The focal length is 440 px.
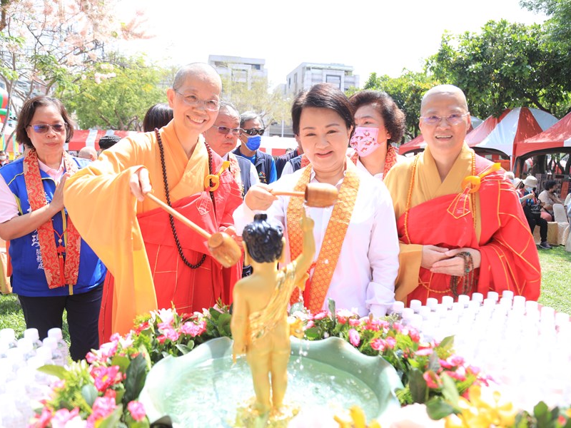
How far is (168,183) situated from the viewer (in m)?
2.40

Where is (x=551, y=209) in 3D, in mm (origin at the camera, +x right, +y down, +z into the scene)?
(6944, -123, 11646)

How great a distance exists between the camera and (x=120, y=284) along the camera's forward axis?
1862 mm

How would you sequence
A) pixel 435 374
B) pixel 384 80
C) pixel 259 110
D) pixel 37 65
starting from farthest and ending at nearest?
pixel 259 110 > pixel 384 80 > pixel 37 65 > pixel 435 374

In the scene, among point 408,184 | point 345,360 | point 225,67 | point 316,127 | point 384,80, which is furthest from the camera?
point 225,67

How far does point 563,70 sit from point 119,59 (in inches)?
662

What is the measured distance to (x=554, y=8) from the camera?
1421cm

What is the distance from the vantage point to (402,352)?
4.80 ft

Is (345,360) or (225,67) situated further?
(225,67)

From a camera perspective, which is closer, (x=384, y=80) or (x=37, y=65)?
(x=37, y=65)

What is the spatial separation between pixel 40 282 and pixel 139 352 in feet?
5.57

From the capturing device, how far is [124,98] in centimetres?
2633

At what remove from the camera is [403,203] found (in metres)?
2.56

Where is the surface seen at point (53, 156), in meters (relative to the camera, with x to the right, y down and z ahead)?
(-1.54, -0.38, 2.89)

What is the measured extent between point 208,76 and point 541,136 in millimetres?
13813

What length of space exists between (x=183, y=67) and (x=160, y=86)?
1361 inches

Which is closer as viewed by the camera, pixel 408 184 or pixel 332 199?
pixel 332 199

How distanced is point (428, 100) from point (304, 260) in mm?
1674

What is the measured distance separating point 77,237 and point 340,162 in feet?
5.94

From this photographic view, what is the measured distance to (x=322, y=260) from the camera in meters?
2.06

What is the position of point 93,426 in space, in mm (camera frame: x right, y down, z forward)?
(-459, 506, 1042)

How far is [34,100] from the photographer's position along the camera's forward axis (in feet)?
9.39

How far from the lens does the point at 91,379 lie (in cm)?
123
